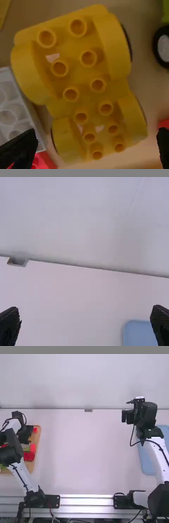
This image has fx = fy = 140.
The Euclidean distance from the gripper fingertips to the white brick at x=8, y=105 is 6.3cm.
